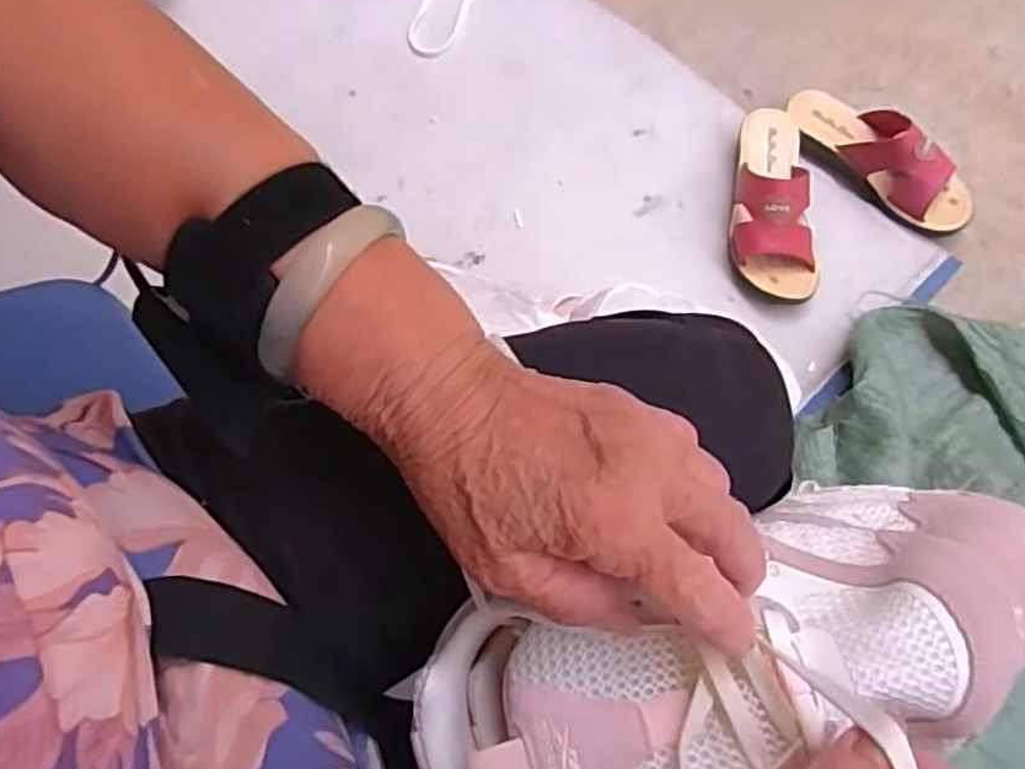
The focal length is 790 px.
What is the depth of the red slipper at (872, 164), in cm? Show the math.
Opposite edges: (800, 91), (966, 226)
Actual size across the view ≈ 23.3 cm
Size in the image = √((966 - 800)² + (226 - 91)²) = 214 px
Distance from the camera = focal length · actual size / size in the image = 790 · 23.3 / 214 = 86.0 cm
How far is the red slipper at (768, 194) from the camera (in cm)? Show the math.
Opposite edges: (760, 109), (777, 300)
Actual size across the view ≈ 20.3 cm
Size in the image = √((777 - 760)² + (300 - 109)²) = 192 px
Distance from the camera = focal length · actual size / size in the image = 790 · 20.3 / 192 = 83.5 cm
